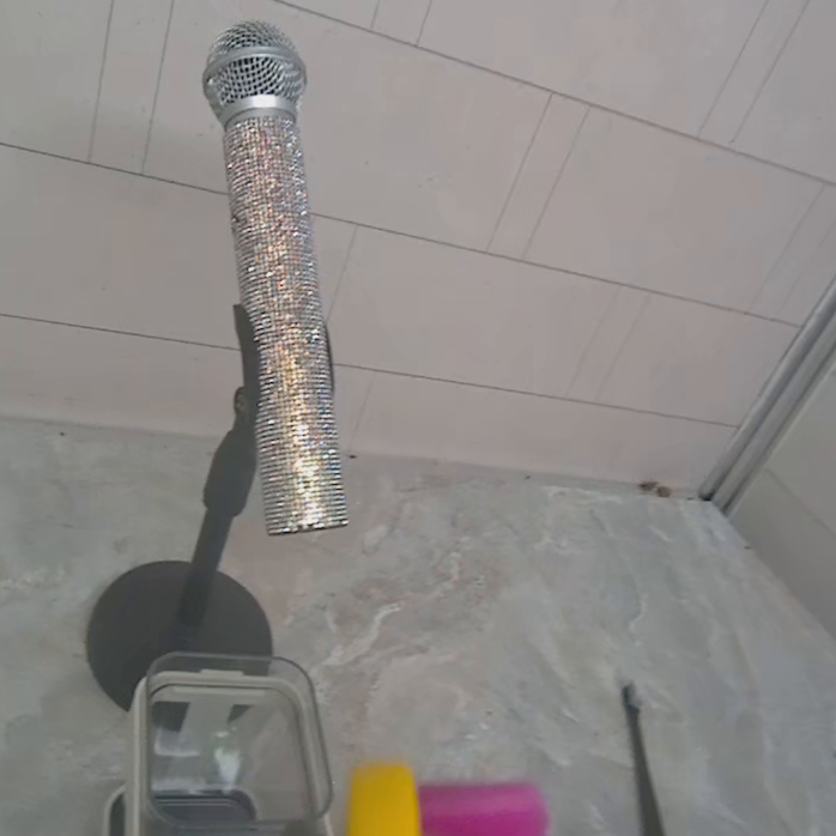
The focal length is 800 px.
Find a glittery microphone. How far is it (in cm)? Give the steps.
Location: (255, 76)
Endpoints: (249, 21), (297, 530)
Size in the image = √((297 - 249)² + (530 - 21)²) = 511 px
Physical size ≈ 21.9 cm
Distance from the camera = focal length × physical size / size in the image = 800 × 21.9 / 511 = 34.3 cm
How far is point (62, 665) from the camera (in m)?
0.454
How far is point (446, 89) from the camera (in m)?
0.588
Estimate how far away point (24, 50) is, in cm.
50.3
